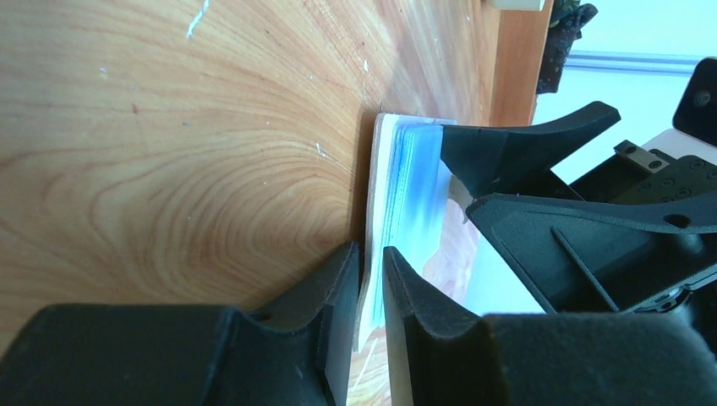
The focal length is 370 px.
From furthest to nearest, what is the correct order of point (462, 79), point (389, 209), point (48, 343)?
1. point (462, 79)
2. point (389, 209)
3. point (48, 343)

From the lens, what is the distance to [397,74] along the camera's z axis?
0.532ft

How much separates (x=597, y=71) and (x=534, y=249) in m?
0.838

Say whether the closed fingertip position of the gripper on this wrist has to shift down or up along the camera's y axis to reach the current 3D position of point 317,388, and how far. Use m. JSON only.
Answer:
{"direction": "down", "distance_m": 0.020}

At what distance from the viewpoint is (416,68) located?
184mm

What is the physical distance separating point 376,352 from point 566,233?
0.431 ft

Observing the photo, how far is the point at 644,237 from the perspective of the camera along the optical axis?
15.4cm

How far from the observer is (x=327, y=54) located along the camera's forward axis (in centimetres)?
11.0

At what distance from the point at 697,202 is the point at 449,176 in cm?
13.9

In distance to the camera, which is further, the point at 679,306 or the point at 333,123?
the point at 679,306

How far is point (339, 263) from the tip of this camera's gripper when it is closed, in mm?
31

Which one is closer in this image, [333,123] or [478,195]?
[333,123]

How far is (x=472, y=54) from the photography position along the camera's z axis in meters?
0.295

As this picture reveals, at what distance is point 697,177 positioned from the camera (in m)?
0.176

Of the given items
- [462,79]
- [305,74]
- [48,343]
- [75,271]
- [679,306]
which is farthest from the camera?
[462,79]

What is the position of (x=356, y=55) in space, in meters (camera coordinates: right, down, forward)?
(-0.003, -0.052, 0.126)

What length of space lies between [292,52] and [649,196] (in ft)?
0.624

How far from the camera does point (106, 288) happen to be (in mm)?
63

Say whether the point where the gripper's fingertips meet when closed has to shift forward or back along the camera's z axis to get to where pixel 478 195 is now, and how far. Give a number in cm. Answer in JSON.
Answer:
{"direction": "forward", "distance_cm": 9.1}

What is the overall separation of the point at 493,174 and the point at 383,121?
0.395 ft

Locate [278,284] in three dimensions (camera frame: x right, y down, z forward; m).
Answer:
(-0.026, 0.024, 0.112)

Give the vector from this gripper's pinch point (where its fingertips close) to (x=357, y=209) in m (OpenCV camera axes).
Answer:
(-0.003, -0.017, 0.004)

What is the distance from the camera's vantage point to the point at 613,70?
78.3 centimetres

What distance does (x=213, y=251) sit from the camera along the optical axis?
84mm

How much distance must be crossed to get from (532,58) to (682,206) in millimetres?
311

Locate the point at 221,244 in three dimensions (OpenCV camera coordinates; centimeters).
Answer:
(-3.4, 0.9, 8.6)

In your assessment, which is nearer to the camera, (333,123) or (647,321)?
(647,321)
